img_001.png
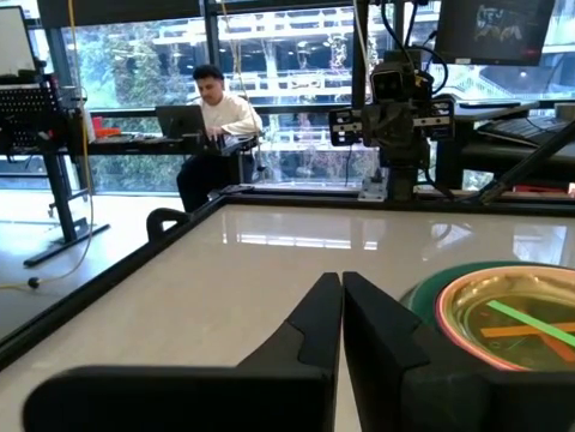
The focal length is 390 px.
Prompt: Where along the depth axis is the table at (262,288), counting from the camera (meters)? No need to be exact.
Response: 0.5

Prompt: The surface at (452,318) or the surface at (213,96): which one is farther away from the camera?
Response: surface at (213,96)

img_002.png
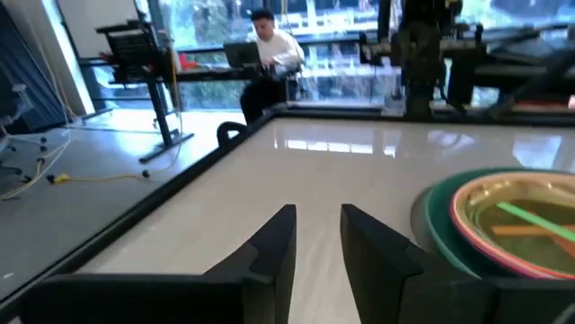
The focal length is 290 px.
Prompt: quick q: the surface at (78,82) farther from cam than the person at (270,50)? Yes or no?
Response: Yes.

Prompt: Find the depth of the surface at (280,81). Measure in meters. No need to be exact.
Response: 2.3

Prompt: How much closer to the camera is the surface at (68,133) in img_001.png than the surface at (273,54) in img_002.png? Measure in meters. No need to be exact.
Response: 0.4

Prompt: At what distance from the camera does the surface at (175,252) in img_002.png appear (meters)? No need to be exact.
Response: 0.3

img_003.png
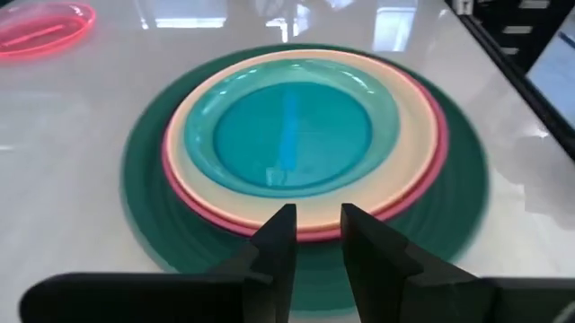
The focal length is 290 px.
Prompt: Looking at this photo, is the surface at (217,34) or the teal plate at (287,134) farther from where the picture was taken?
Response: surface at (217,34)

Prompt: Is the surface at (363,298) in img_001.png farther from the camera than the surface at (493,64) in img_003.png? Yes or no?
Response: No.

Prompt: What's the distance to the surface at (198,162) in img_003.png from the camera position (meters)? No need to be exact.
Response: 0.2

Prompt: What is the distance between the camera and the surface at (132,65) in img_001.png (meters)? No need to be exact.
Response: 3.4

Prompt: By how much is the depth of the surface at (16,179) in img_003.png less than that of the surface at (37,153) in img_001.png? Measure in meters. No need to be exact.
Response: 1.9

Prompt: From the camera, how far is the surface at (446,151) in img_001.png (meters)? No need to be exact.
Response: 1.0

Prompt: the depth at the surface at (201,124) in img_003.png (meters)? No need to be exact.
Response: 0.2

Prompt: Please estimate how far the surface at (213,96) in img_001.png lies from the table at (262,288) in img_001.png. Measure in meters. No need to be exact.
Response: 2.4

